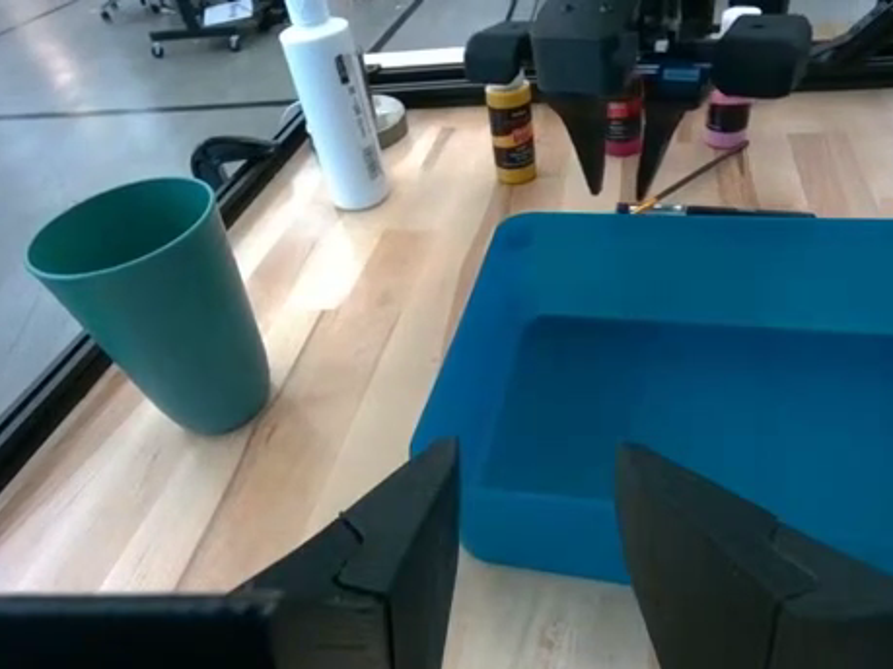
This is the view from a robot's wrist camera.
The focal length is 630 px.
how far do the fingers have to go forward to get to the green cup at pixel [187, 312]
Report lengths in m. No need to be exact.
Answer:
0.19 m.
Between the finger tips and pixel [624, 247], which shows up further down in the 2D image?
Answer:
The finger tips.
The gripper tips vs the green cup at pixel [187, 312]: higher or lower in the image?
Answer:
Lower.
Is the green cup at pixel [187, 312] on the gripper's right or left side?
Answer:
Left.
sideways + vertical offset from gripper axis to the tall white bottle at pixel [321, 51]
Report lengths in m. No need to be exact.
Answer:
Left: 0.12 m and up: 0.10 m.
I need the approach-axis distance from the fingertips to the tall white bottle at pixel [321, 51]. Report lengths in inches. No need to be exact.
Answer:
15 in.
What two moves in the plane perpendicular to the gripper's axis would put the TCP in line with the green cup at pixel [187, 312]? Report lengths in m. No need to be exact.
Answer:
Left: 0.15 m and down: 0.03 m.
